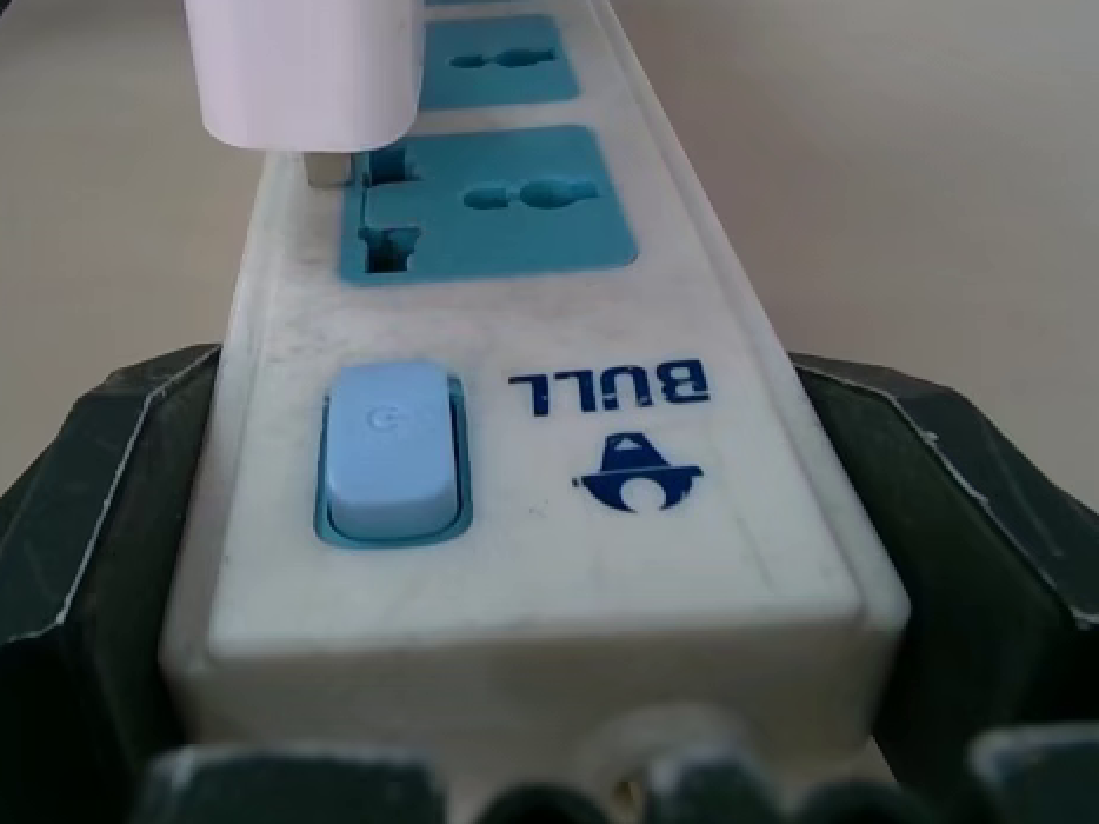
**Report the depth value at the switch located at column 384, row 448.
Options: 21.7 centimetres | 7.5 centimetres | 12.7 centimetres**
7.5 centimetres

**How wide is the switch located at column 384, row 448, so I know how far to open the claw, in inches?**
0.4 inches.

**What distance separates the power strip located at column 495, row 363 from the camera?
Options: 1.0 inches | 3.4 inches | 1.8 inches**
3.4 inches

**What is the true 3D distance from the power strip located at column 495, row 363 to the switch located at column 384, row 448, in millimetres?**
16 millimetres.

